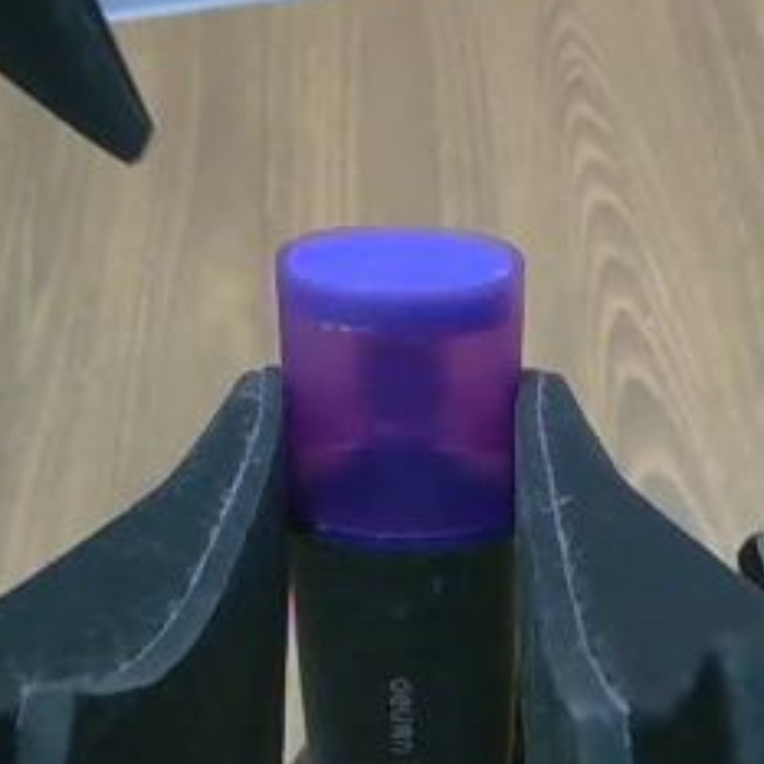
The purple highlighter @ (401, 322): how wide, in millimeters?

23 millimetres

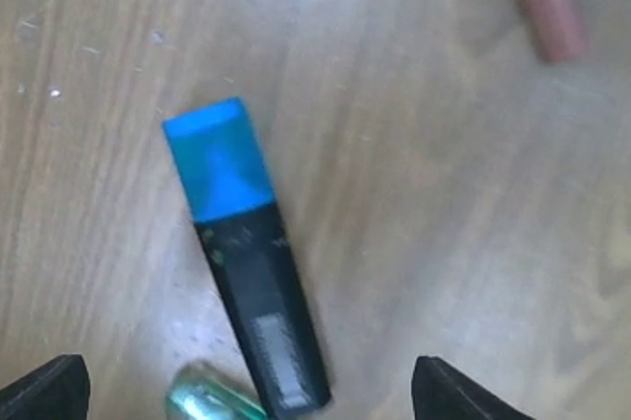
The black marker @ (224, 176): how wide, in millimeters?

25 millimetres

